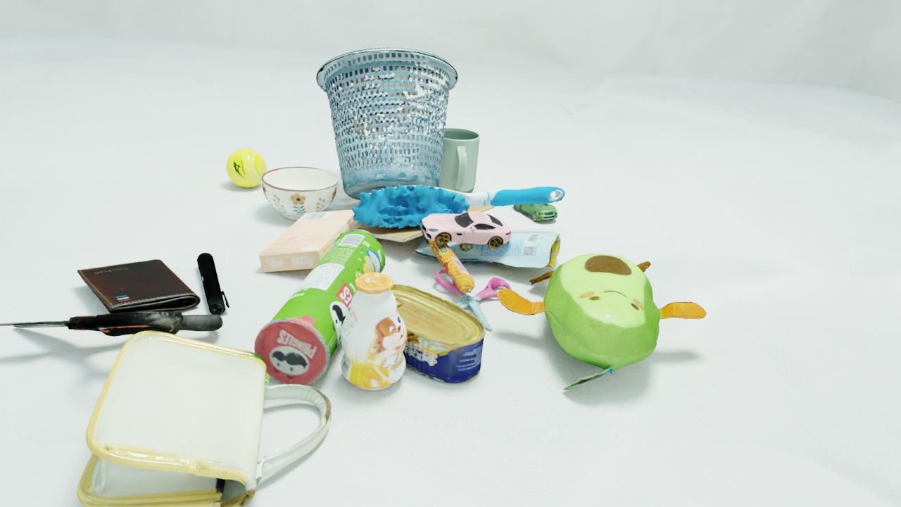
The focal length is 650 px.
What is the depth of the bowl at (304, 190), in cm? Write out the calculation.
Opposite edges: (261, 184), (337, 184)
Physical size across the view ≈ 11.7 cm
Size in the image = 337 - 261 = 76 px
Depth = focal length × physical size / size in the image = 650 × 11.7 / 76 = 100.1 cm
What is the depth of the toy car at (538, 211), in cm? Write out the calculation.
Opposite edges: (515, 210), (556, 209)
Physical size across the view ≈ 6.9 cm
Size in the image = √((556 - 515)² + (210 - 209)²) = 41 px
Depth = focal length × physical size / size in the image = 650 × 6.9 / 41 = 109.4 cm
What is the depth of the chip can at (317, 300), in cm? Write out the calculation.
Opposite edges: (381, 245), (271, 377)
Physical size across the view ≈ 18.6 cm
Size in the image = √((381 - 271)² + (377 - 245)²) = 172 px
Depth = focal length × physical size / size in the image = 650 × 18.6 / 172 = 70.3 cm
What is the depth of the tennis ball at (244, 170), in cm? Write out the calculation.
Opposite edges: (226, 167), (266, 167)
Physical size across the view ≈ 6.8 cm
Size in the image = 266 - 226 = 40 px
Depth = focal length × physical size / size in the image = 650 × 6.8 / 40 = 110.5 cm
